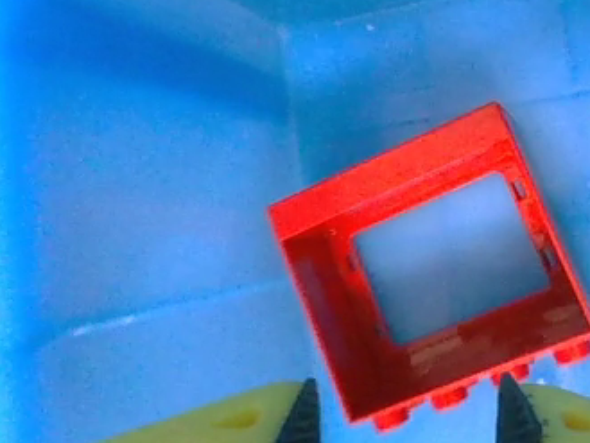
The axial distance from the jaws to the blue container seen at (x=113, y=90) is 0.057 m.
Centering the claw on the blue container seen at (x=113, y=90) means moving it 0.057 m left and 0.024 m up.
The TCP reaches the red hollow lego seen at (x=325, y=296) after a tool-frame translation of 0.022 m left, 0.042 m down and 0.080 m forward.
